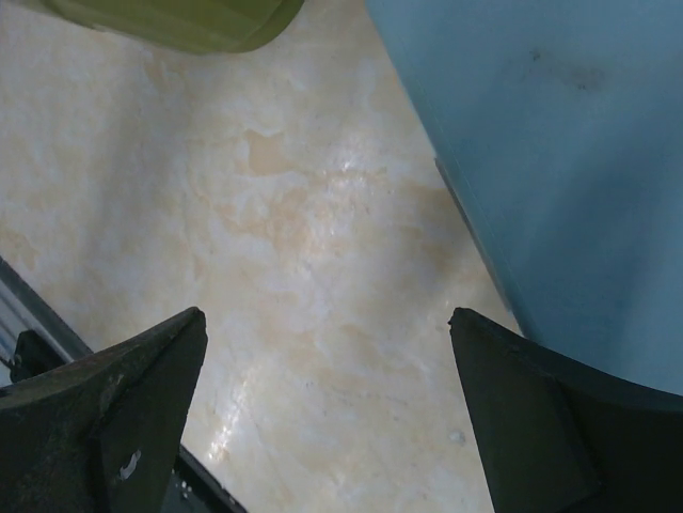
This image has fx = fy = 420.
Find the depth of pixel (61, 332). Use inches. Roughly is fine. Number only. 16
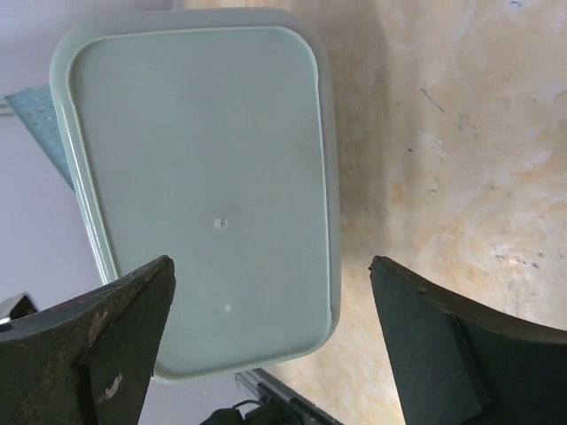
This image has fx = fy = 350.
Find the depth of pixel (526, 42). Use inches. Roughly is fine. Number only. 7
